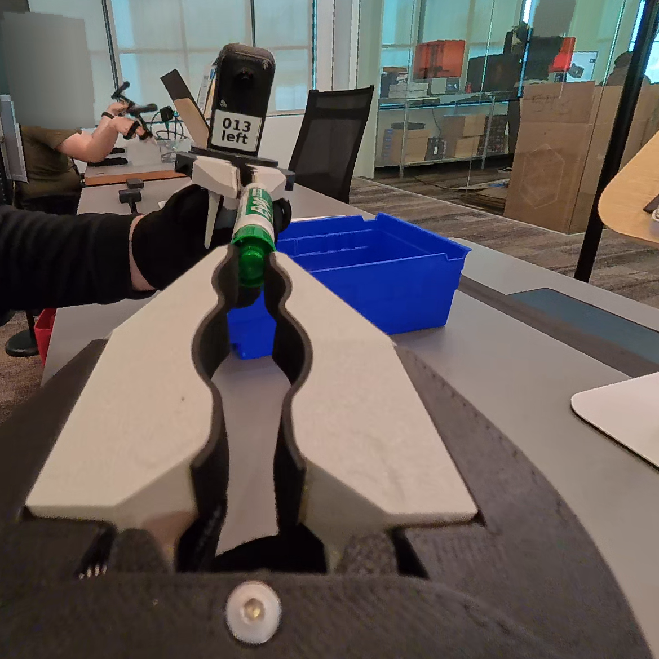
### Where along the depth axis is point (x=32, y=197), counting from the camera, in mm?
It's 1869 millimetres away.

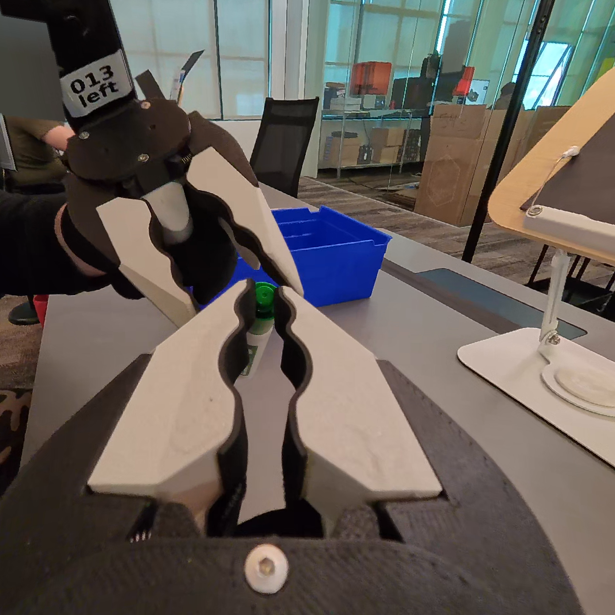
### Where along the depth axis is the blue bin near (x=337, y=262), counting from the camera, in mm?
It's 524 millimetres away.

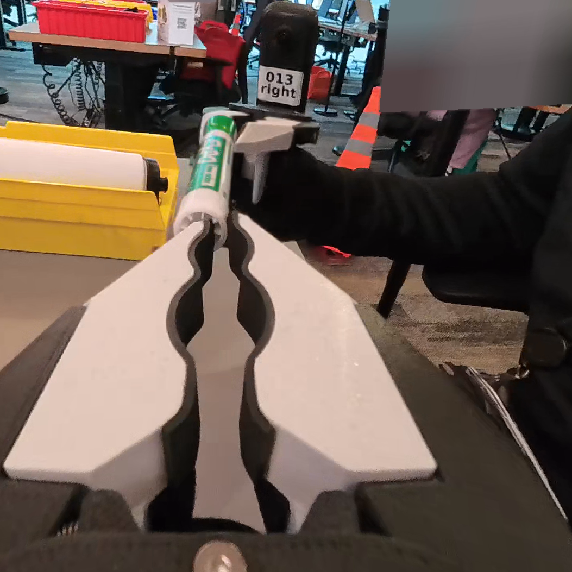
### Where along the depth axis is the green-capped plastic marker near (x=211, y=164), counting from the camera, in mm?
It's 171 millimetres away.

